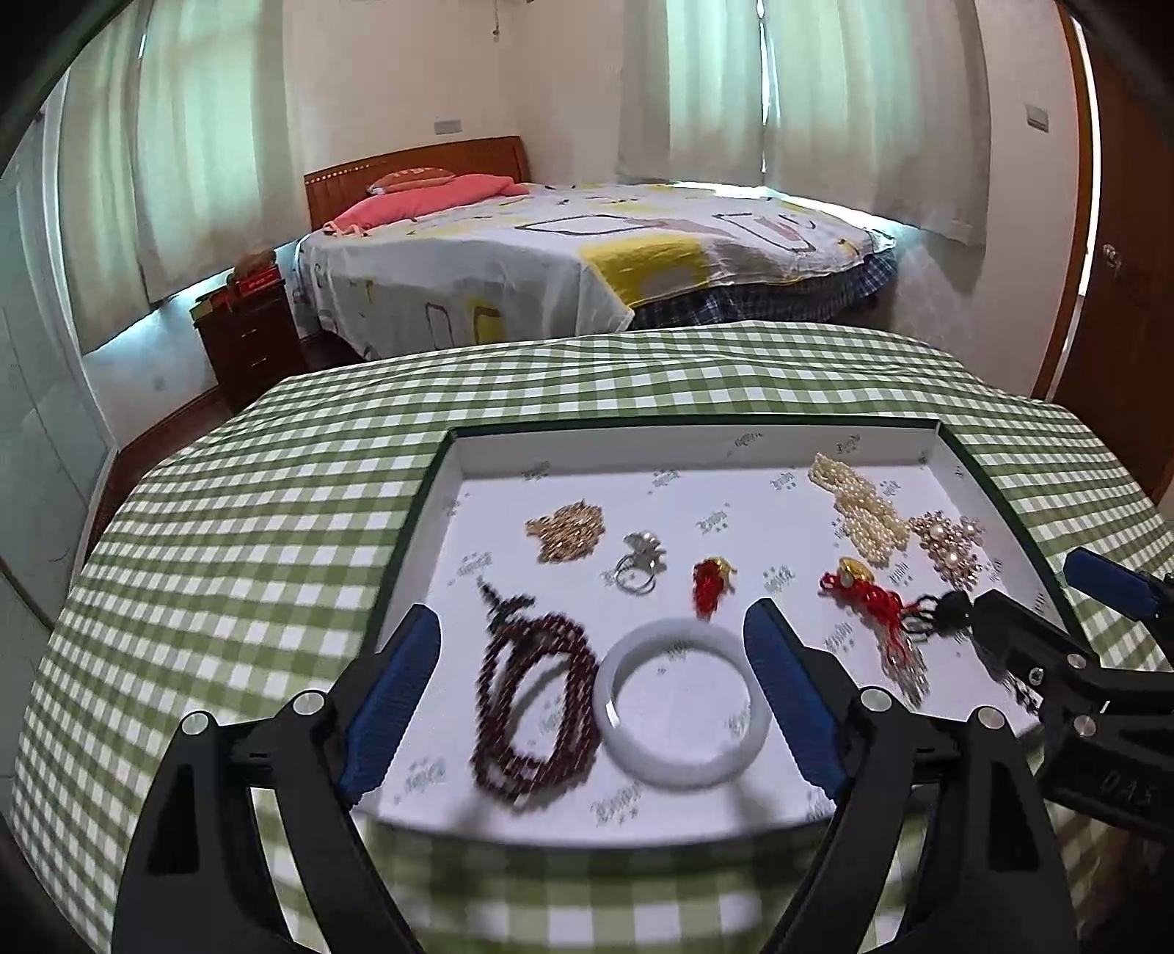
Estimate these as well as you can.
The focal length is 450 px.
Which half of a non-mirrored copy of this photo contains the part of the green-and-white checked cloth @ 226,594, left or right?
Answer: left
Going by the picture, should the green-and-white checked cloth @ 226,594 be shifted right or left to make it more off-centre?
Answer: left
